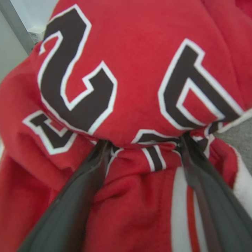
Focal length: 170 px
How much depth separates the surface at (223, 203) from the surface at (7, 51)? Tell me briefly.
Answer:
Roughly 57.6 cm.
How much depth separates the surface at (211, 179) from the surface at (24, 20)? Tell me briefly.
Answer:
Roughly 54.6 cm.
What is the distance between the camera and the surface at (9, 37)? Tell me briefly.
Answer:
About 63.1 cm from the camera.
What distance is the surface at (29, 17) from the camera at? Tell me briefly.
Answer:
About 60.4 cm from the camera.
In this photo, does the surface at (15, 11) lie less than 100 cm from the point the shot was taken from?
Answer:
yes
